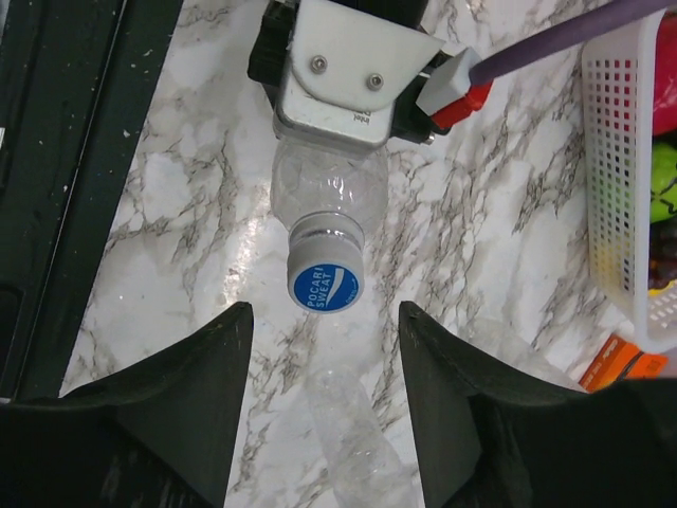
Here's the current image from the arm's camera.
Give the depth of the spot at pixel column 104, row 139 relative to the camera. ~32.8 centimetres
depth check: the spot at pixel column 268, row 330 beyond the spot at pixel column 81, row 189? Yes
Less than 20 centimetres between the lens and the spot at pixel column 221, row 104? No
